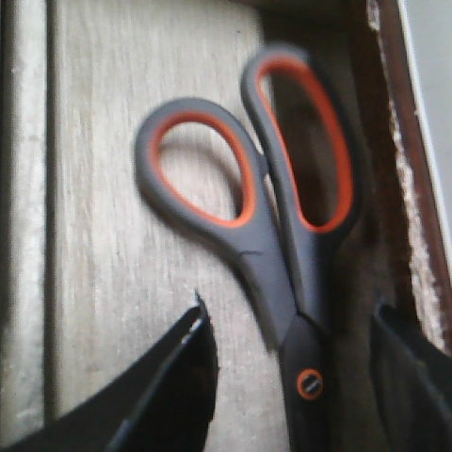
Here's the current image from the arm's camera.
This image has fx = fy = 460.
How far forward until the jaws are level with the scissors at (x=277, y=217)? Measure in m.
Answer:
About 0.06 m.
